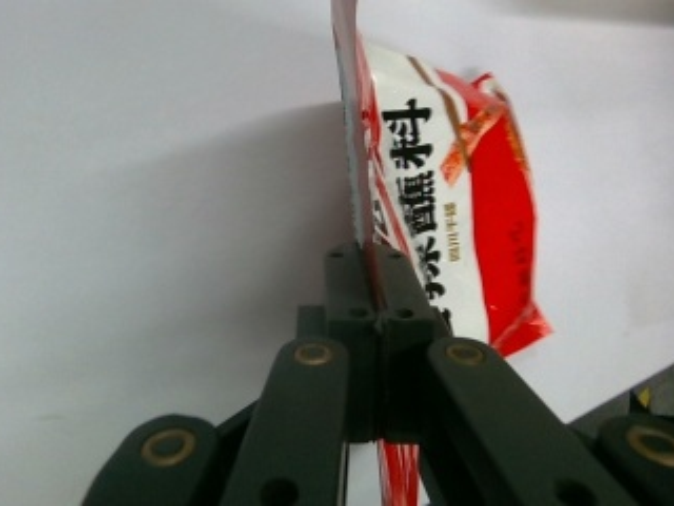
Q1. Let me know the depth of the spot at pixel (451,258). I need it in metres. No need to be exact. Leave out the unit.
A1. 0.22

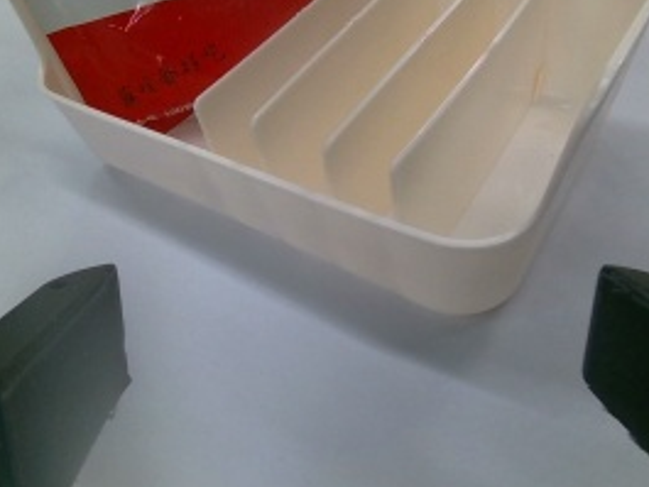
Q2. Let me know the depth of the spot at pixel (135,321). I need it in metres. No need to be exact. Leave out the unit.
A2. 0.20

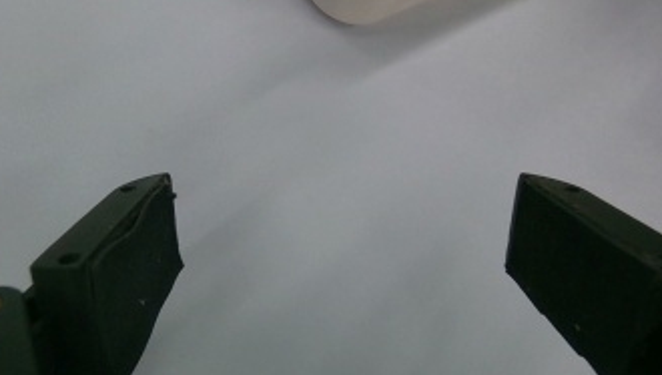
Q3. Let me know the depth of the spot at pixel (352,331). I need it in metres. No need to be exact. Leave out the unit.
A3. 0.16

